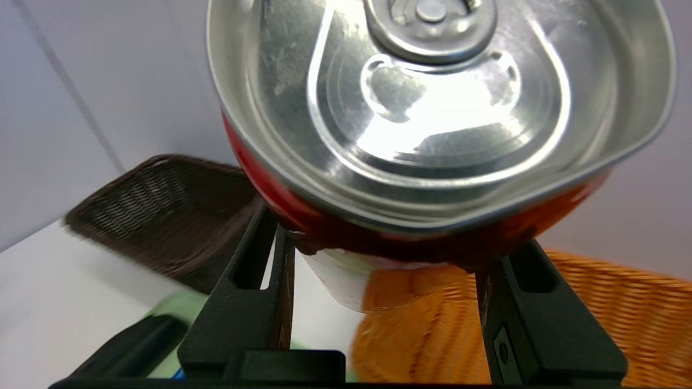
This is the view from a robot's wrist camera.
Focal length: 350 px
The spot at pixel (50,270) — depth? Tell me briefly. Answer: About 22.9 inches from the camera.
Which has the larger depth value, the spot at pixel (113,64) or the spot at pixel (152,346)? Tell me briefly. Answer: The spot at pixel (113,64), it's more distant.
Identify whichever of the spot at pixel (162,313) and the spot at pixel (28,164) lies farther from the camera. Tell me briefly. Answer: The spot at pixel (28,164) is deeper.
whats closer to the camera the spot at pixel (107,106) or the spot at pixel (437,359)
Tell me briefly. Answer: The spot at pixel (437,359), it seems.
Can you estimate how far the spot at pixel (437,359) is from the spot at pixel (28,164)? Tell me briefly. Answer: About 31.0 inches.
